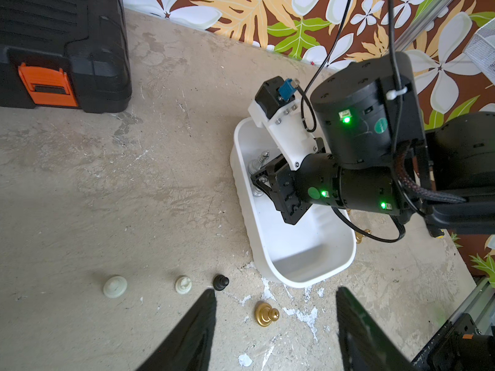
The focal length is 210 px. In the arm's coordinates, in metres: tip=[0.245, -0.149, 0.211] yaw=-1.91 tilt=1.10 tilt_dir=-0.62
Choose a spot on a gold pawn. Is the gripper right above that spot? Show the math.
Gold pawn: at (265, 313)
Going straight down, the gripper lands at: (198, 313)
Error right in the image ≈ 0.081 m
Error up in the image ≈ 0.000 m
Image right, in the arm's axes = (cos(yaw), sin(yaw)) = (cos(-1.91), sin(-1.91)) = (-0.333, -0.943)
Image up, in the arm's axes = (-sin(yaw), cos(yaw)) = (0.943, -0.333)
Move = error right × image right + error up × image up = 0.081 × (-0.333, -0.943) + 0.000 × (0.943, -0.333) = (-0.027, -0.076) m
Target = tip + move = (0.245, -0.149) + (-0.027, -0.076) = (0.218, -0.225) m
Length of the move = √((-0.027)² + (-0.076)²) = 0.081 m
Lined up (within 0.02 m)? 0.081 ≥ 0.02, so no
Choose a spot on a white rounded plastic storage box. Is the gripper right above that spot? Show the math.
White rounded plastic storage box: at (303, 253)
Going straight down, the gripper lands at: (198, 313)
Error right in the image ≈ 0.149 m
Error up in the image ≈ 0.081 m
Image right, in the arm's axes = (cos(yaw), sin(yaw)) = (cos(-1.91), sin(-1.91)) = (-0.333, -0.943)
Image up, in the arm's axes = (-sin(yaw), cos(yaw)) = (0.943, -0.333)
Move = error right × image right + error up × image up = 0.149 × (-0.333, -0.943) + 0.081 × (0.943, -0.333) = (0.027, -0.167) m
Target = tip + move = (0.245, -0.149) + (0.027, -0.167) = (0.272, -0.316) m
Length of the move = √(0.027² + (-0.167)²) = 0.169 m
Lined up (within 0.02 m)? 0.169 ≥ 0.02, so no
